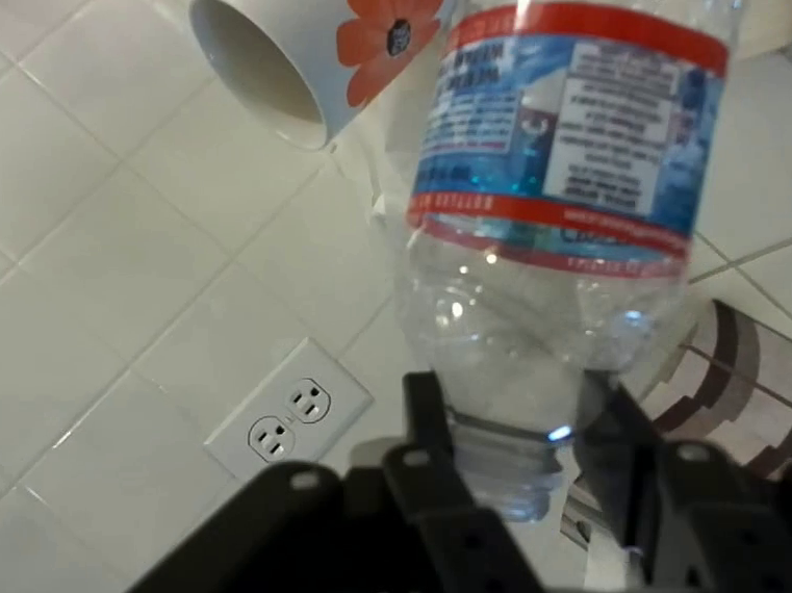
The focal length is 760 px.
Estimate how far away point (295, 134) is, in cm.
35.8
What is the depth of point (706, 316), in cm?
39.4
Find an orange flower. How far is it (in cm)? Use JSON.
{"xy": [384, 37], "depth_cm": 32.3}
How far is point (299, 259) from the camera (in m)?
0.588
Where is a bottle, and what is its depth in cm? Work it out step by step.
Location: (564, 152)
Edge pixels: (415, 186), (689, 248)
Apparent size = sqrt((689 - 415)^2 + (248 - 186)^2) = 281 px
Physical size ≈ 5.3 cm
Depth = focal length * physical size / apparent size = 760 * 5.3 / 281 = 14.3 cm
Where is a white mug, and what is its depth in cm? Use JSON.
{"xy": [314, 17], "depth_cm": 29.9}
